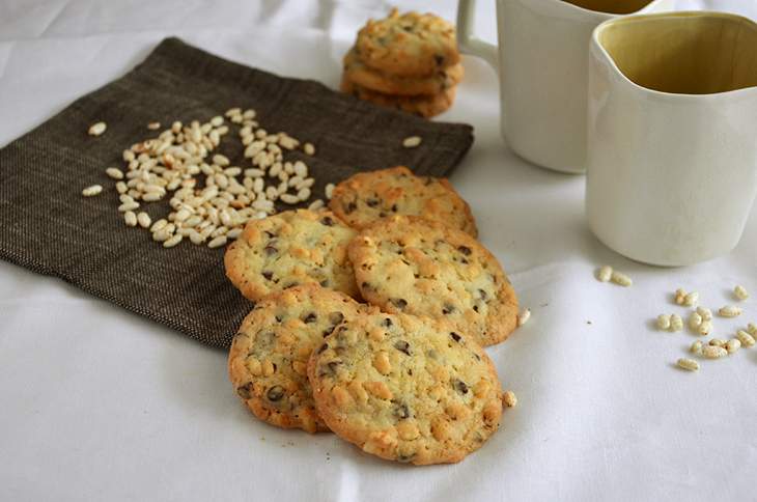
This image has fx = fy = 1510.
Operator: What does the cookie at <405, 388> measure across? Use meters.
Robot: 0.073 m
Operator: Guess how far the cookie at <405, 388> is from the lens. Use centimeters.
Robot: 55.2 cm
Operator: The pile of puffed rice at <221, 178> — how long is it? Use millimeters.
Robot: 113 mm
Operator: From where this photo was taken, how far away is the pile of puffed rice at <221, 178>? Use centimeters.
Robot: 68.8 cm
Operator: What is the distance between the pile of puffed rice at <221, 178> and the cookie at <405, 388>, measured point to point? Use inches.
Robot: 7.0 in
